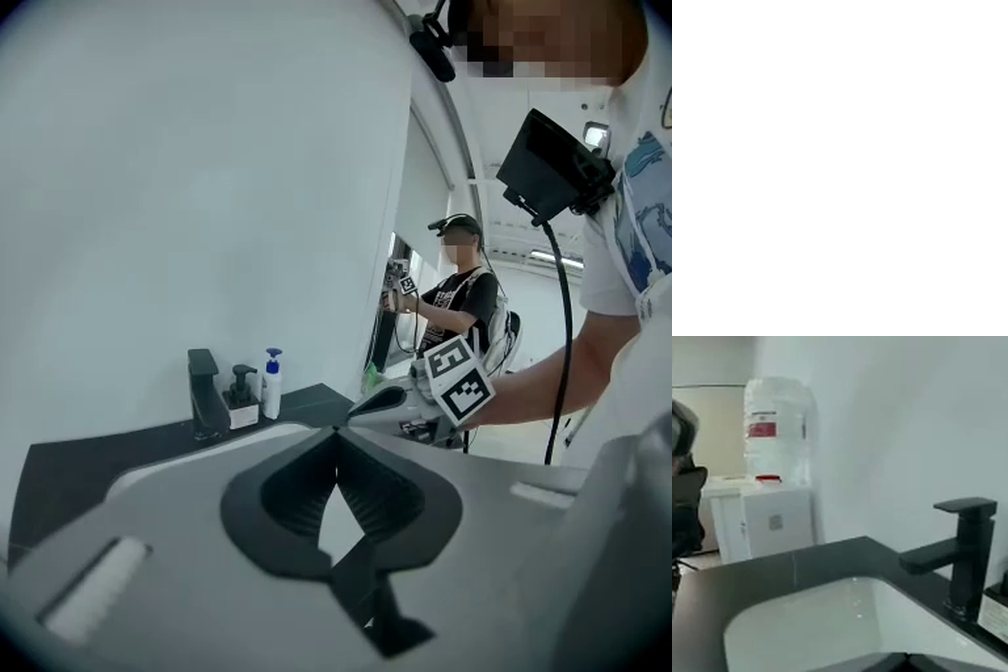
Is the spot at pixel (751, 635) more than 8 inches from where the picture was taken? Answer: Yes
Under 40 inches from the camera, the spot at pixel (793, 589)? Answer: Yes
The spot at pixel (715, 631) is how far from the camera (inches)? Answer: 13.9 inches
Which is more close to camera, the spot at pixel (816, 472) or the spot at pixel (809, 612)? Answer: The spot at pixel (809, 612)
Estimate how far from the lens the spot at pixel (702, 493) is. Give it in inches. Answer: 63.9 inches
